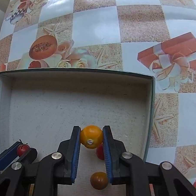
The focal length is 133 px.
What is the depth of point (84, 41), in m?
0.17
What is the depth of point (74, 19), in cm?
17.3
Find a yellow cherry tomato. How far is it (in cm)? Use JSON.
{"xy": [91, 136], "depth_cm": 10.4}
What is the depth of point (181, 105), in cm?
12.9
